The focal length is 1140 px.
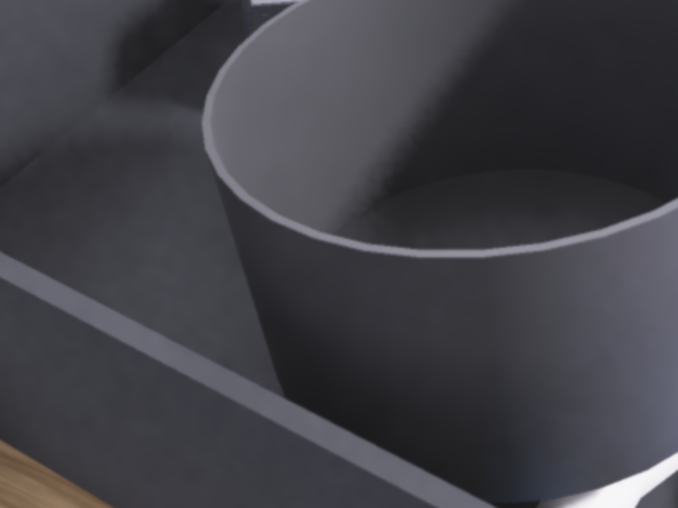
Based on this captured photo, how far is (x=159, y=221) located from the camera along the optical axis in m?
0.575

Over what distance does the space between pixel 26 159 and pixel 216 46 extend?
14.2 cm

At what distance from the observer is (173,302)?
21.15 inches

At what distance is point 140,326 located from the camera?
1.224ft

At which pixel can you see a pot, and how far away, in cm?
(507, 155), 53.6 cm

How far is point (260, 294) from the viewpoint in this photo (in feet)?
1.323

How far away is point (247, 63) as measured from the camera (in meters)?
0.445

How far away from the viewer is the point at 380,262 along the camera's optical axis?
0.336 metres

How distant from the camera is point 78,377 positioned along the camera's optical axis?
40.3 cm

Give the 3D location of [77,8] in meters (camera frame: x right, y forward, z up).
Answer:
(-0.135, 0.589, 0.127)

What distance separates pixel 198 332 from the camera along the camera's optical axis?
0.524 metres

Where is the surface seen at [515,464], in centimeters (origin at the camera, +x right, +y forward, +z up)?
(5.9, 38.5, -7.1)
